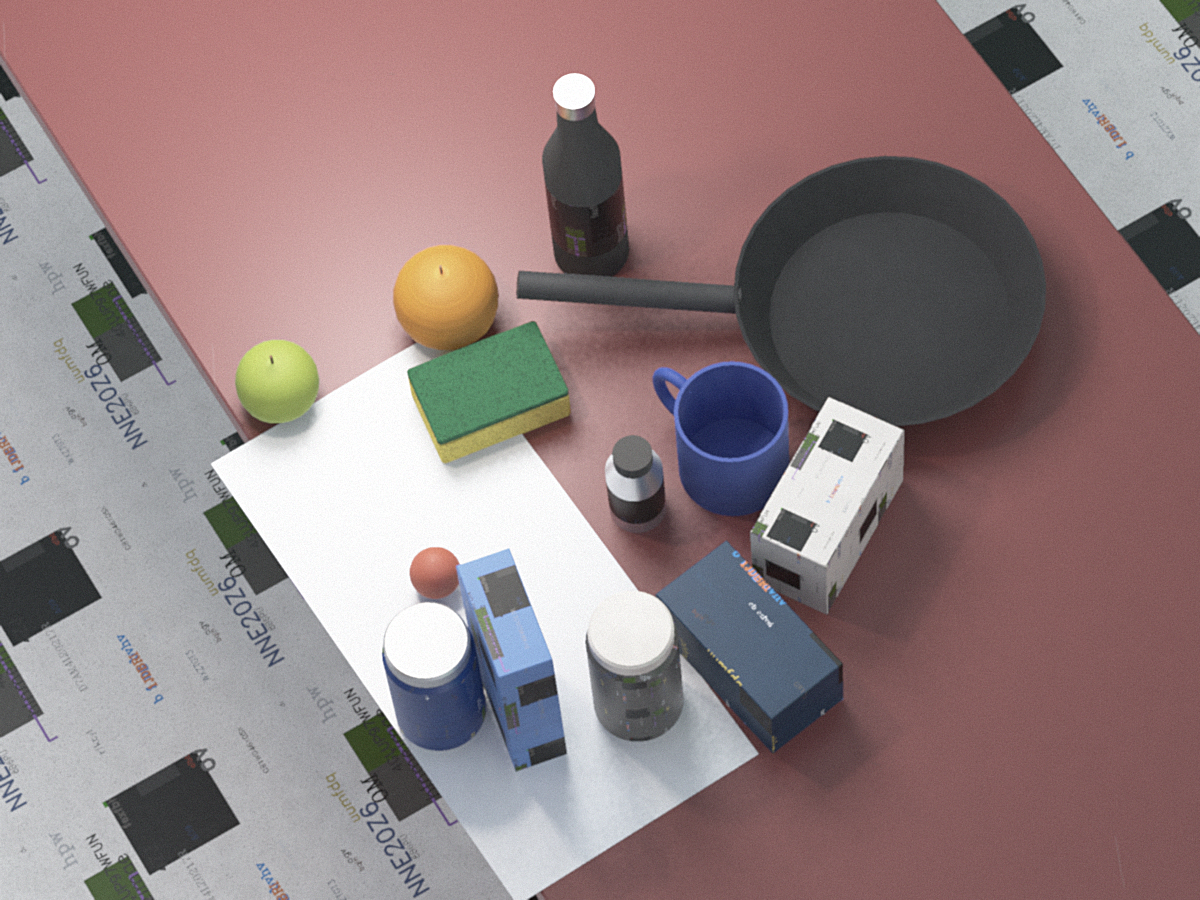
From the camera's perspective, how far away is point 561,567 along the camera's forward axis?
123.77 inches

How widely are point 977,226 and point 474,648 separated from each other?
1.828 ft

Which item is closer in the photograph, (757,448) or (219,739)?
(757,448)

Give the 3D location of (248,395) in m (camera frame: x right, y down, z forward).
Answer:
(-0.269, -0.042, 3.176)

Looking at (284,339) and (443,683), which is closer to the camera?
(443,683)

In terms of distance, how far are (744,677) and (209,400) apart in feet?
4.139

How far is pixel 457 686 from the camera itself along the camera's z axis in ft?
9.803

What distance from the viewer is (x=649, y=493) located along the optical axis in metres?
3.103

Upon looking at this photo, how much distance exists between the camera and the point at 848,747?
3.062 meters

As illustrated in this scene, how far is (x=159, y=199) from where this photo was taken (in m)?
3.316

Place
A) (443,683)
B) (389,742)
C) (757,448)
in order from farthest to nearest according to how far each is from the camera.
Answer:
(389,742) > (757,448) > (443,683)

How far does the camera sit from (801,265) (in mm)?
3251

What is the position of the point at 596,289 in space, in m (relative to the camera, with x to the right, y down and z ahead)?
(-0.003, -0.123, 3.182)

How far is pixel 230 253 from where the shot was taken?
3.289 meters

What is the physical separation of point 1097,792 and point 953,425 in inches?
12.63

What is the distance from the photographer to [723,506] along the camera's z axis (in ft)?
10.313

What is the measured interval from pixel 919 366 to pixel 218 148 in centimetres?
59.6
